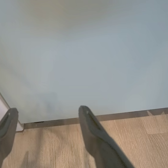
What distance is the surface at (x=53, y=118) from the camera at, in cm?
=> The camera is 40.1 centimeters from the surface at (x=53, y=118).
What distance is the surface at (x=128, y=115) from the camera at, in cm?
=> The camera is 53.7 centimeters from the surface at (x=128, y=115).
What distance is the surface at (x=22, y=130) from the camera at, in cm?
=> The camera is 43.3 centimeters from the surface at (x=22, y=130).
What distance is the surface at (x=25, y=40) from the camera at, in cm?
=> The camera is 20.5 centimeters from the surface at (x=25, y=40).
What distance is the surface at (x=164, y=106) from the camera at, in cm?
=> The camera is 45.9 centimeters from the surface at (x=164, y=106).
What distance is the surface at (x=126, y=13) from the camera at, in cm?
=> The camera is 21.5 centimeters from the surface at (x=126, y=13).
